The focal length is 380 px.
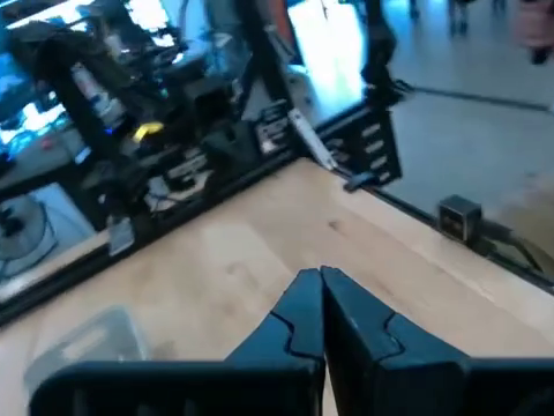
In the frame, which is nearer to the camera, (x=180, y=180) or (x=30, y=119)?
(x=180, y=180)

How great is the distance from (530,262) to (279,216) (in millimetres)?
380

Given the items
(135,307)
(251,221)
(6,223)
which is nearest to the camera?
(135,307)

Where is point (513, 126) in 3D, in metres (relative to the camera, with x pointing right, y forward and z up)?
(1.384, 2.168, 0.478)

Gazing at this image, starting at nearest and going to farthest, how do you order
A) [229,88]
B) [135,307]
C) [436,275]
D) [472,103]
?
[436,275] < [229,88] < [135,307] < [472,103]

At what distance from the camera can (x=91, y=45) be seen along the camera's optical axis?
56.0cm

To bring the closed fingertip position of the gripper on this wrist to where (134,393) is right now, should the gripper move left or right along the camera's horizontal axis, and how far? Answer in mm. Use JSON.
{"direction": "left", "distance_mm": 25}

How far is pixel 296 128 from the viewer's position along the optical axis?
0.770m

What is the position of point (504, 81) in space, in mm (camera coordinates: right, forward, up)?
(1611, 2614, 894)

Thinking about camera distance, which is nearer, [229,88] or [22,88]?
[229,88]

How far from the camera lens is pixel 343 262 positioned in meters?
0.512

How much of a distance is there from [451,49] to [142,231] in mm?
3721

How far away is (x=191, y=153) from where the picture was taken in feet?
1.591

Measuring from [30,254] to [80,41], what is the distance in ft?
9.877

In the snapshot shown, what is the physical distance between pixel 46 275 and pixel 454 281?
76.2cm

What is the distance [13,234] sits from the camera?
292.0cm

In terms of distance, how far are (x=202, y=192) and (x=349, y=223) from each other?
0.362m

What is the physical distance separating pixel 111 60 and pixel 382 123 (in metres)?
0.577

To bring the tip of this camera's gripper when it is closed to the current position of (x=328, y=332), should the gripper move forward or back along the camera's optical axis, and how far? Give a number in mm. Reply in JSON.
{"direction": "back", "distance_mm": 22}

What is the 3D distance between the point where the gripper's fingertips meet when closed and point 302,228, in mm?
501

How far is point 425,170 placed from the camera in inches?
83.94

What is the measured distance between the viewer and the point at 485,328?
362 millimetres

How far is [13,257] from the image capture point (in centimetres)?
292.5

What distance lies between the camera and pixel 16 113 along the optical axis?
1273 millimetres

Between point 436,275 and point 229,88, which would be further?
point 229,88

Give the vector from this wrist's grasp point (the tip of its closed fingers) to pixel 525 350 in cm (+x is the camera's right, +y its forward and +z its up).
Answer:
(21.3, 22.2, -10.9)

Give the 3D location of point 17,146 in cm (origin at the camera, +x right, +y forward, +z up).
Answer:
(-81.5, 117.6, 19.4)
